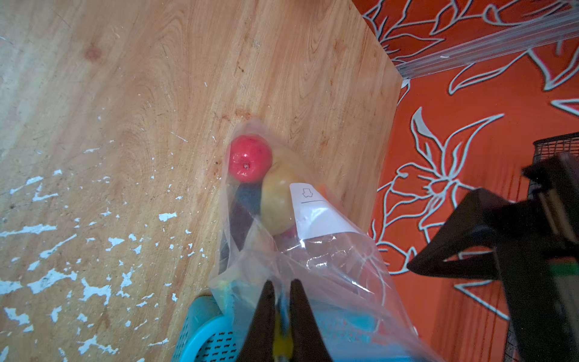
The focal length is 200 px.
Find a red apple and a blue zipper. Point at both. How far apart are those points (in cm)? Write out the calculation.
Red apple: pixel (249, 158), depth ~ 26.9 cm
Blue zipper: pixel (283, 307), depth ~ 8.5 cm
Offset in the image plane ~ 8.4 cm
Depth offset = 26.9 - 8.5 = 18.4 cm
Total distance = sqrt(offset in the image plane**2 + depth offset**2) = sqrt(8.4**2 + 18.4**2) = 20.2 cm
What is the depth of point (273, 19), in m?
0.326
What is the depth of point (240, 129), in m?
0.305
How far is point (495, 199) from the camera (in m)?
0.102
